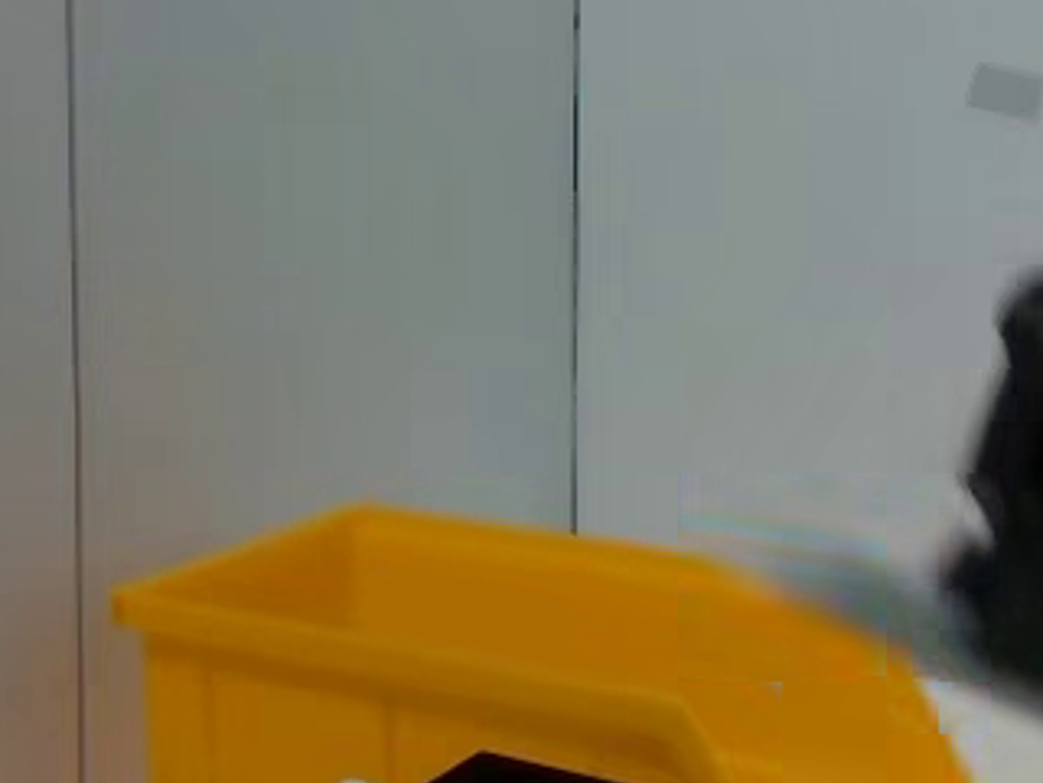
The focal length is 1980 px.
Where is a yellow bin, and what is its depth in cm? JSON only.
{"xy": [366, 644], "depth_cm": 53.8}
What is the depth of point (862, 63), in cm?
91.2
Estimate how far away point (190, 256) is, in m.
0.694
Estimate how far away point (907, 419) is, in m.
0.916
